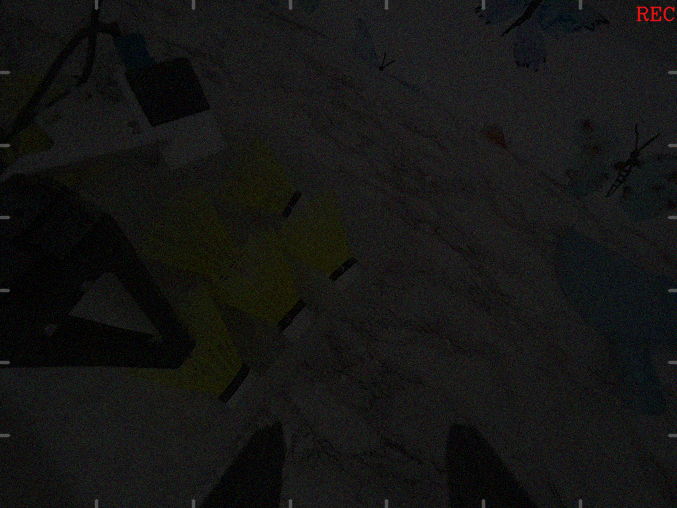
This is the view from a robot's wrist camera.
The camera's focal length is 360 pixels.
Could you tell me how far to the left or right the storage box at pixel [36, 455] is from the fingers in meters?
left by 0.184
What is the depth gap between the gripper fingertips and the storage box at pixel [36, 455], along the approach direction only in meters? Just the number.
0.069
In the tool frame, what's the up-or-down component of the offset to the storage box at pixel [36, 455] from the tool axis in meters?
down by 0.103
